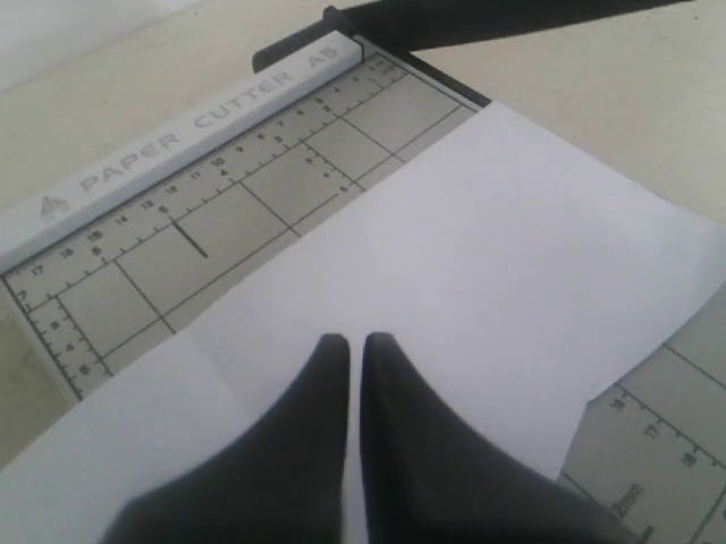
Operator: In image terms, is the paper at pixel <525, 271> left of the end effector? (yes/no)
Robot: no
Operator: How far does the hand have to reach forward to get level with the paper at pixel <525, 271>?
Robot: 55 mm
